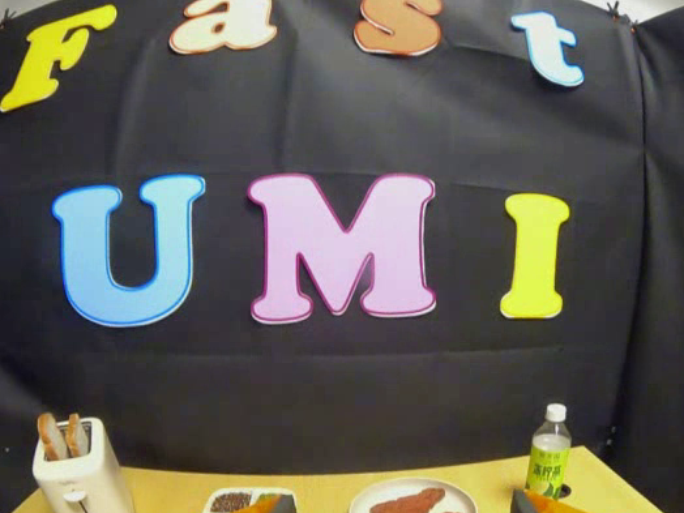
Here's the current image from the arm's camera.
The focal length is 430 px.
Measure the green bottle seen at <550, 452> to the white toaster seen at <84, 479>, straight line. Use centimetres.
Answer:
67.2 centimeters
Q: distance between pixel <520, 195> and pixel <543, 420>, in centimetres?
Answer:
58.6 centimeters
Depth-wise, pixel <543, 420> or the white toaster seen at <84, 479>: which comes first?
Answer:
the white toaster seen at <84, 479>
